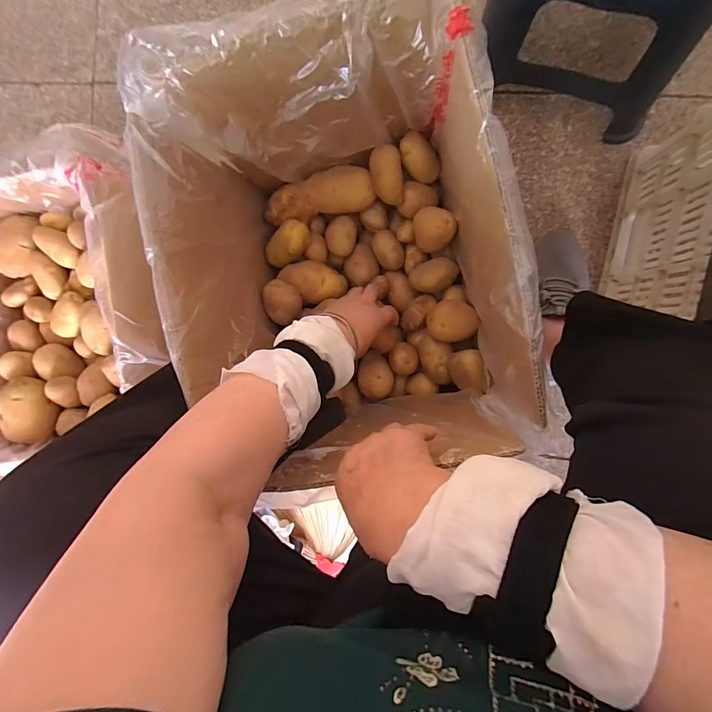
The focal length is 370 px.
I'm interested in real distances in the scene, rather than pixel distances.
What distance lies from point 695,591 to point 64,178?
71.2 cm

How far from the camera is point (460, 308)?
501 mm

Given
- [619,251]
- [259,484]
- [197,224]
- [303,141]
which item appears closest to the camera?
[259,484]

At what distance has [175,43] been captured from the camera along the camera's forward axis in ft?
1.101

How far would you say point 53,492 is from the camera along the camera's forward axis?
292 mm

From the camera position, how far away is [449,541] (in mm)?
185

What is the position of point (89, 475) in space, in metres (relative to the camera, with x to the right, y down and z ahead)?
(-0.213, 0.095, 0.310)

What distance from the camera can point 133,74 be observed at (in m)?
0.353

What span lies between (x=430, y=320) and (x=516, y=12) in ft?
1.223

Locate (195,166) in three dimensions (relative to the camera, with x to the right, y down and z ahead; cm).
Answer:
(-17.3, -20.6, 40.7)

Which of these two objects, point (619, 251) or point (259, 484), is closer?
point (259, 484)

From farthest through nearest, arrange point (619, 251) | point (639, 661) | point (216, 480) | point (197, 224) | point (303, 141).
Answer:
1. point (619, 251)
2. point (303, 141)
3. point (197, 224)
4. point (216, 480)
5. point (639, 661)

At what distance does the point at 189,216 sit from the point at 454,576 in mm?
389

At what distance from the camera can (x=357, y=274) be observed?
593 mm

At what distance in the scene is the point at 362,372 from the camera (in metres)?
0.564

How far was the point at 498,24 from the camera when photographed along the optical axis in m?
0.443

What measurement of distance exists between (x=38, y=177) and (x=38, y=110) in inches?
16.44

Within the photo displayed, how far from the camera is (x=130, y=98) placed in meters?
0.361

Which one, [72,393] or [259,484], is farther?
[72,393]

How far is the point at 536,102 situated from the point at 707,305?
17.46 inches

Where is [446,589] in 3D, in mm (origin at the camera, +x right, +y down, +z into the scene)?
(46, 116, 187)

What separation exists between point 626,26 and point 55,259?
96.1cm

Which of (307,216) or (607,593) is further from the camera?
(307,216)
